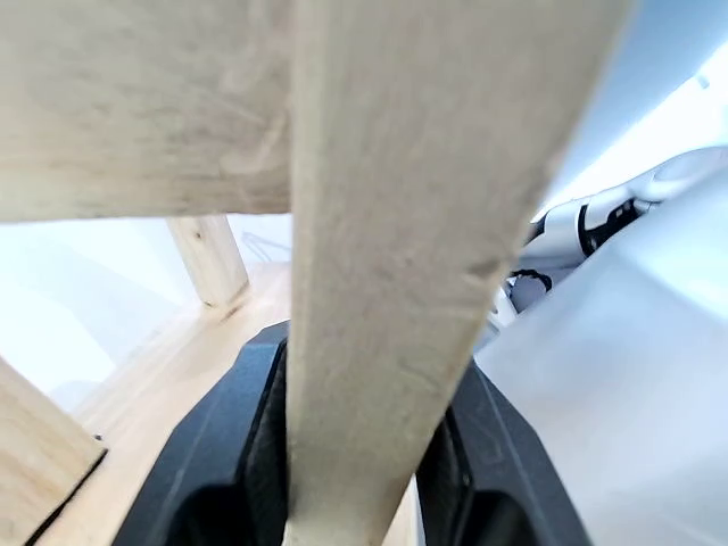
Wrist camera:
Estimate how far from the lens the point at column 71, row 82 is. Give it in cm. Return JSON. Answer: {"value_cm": 4.0}
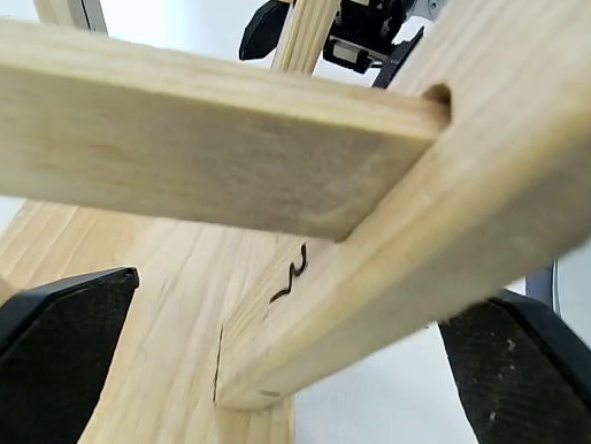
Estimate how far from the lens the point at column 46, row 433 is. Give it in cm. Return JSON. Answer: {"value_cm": 6.0}
